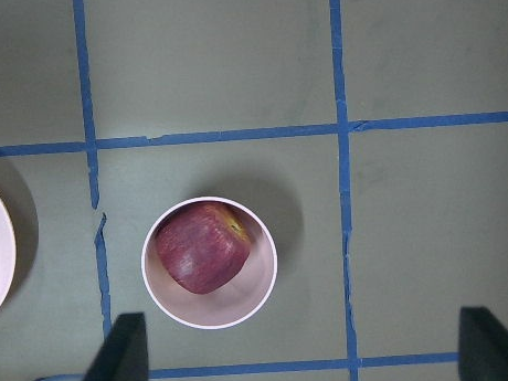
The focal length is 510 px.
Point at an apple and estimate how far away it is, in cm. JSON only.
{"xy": [204, 243], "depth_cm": 46.3}
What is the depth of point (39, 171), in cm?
49.4
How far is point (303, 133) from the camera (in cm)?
48.9
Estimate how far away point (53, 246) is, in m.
0.501
